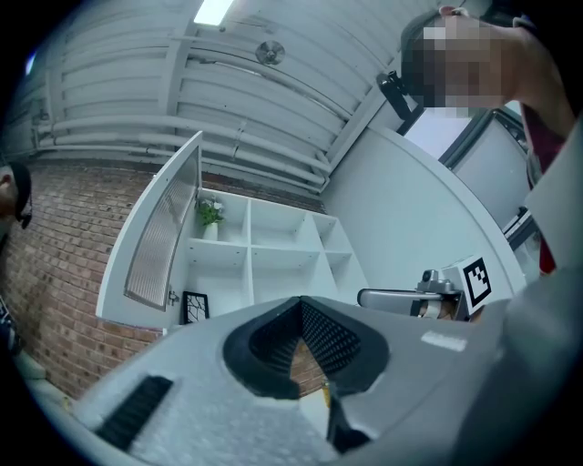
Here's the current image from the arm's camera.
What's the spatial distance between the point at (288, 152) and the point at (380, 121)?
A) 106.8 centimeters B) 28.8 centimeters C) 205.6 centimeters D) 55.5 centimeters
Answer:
A
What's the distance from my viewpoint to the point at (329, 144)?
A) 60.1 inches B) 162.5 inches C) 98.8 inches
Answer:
A
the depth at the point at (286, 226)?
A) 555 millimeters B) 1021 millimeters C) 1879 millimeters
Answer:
B
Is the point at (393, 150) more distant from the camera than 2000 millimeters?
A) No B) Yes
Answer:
A
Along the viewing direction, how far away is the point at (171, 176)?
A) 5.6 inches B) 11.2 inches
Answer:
B
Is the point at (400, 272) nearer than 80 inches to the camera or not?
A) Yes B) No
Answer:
A
